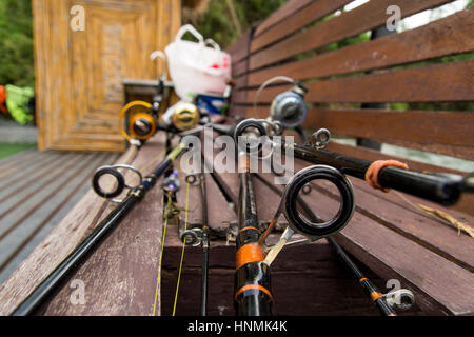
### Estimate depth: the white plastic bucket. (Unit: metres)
1.52 m

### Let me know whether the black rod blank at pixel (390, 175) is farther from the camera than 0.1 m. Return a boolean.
true

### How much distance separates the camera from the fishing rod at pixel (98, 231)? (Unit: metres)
0.36 m

